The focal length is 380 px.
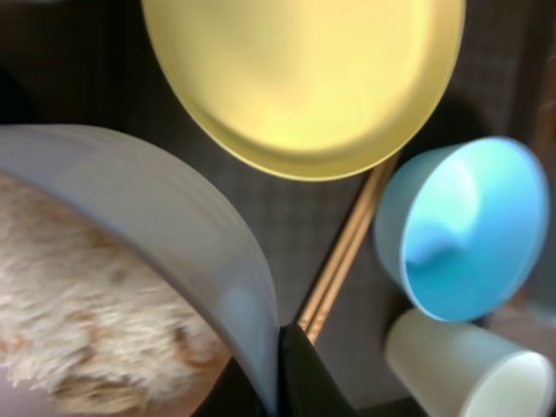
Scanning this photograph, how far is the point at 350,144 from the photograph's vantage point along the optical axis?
0.787 ft

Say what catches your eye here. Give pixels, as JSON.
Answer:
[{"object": "bowl wall", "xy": [163, 220]}]

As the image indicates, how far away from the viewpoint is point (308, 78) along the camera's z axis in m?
0.22

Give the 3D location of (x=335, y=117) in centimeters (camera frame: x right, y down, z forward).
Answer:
(3.5, -5.6, 23.5)

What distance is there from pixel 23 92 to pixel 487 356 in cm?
28.6

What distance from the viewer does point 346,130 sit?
0.24 metres

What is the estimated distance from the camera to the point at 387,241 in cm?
24.0

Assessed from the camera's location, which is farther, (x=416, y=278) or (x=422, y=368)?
(x=416, y=278)

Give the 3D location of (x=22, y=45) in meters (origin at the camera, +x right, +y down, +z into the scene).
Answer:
(-0.117, -0.074, 0.168)

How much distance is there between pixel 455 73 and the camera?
10.45 inches

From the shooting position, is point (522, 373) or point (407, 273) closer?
point (522, 373)

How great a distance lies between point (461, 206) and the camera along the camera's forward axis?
29.0 centimetres

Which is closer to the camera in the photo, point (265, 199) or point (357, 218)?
point (265, 199)

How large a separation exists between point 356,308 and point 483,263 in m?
0.10

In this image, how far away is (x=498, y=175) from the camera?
26.3cm

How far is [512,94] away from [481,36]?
0.06 metres

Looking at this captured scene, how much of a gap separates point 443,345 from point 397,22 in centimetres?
20.8

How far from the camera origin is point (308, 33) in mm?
217
